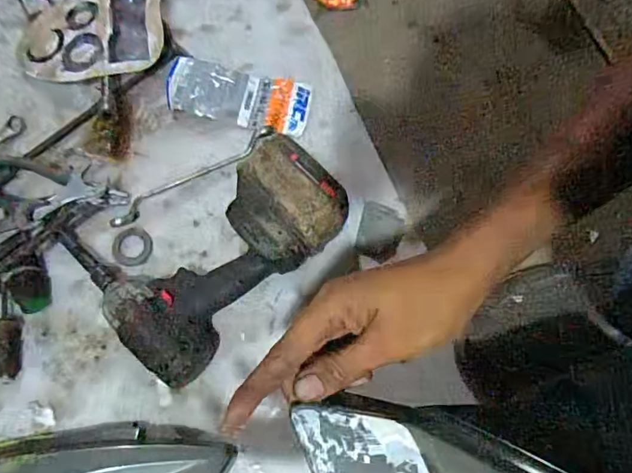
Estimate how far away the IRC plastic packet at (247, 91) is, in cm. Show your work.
Edges: (166, 80), (308, 113)
True size parallel to the image plane: about 18.3 cm
Size in the image = sqrt((308 - 166)^2 + (113 - 80)^2) = 146 px
Focal length: about 470 px
Distance from the camera = focal length * true size / size in the image = 470 * 18.3 / 146 = 58.9 cm
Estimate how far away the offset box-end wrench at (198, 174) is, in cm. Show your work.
Edges: (109, 224), (274, 129)
True size parallel to the image plane: about 21.9 cm
Size in the image = sqrt((274 - 109)^2 + (224 - 129)^2) = 190 px
Distance from the camera = focal length * true size / size in the image = 470 * 21.9 / 190 = 54.2 cm
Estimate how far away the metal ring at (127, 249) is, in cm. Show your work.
Edges: (132, 226), (132, 267)
True size parallel to the image plane: about 4.7 cm
Size in the image = 267 - 226 = 41 px
Distance from the camera = focal length * true size / size in the image = 470 * 4.7 / 41 = 53.9 cm
